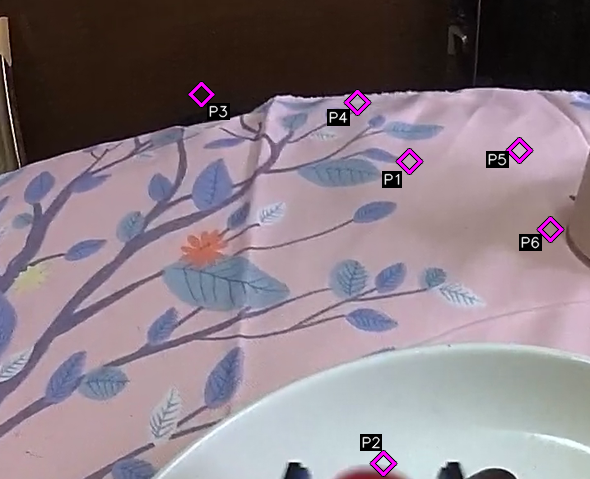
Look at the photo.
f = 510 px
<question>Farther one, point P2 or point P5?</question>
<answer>My answer is point P5.</answer>
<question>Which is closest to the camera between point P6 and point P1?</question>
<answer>Point P6 is the nearer one.</answer>
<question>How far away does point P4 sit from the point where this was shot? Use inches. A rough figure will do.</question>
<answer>Roughly 16 inches from the viewpoint.</answer>
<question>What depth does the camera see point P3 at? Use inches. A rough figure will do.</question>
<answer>Roughly 36 inches from the viewpoint.</answer>
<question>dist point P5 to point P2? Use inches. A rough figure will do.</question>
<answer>~11 inches</answer>
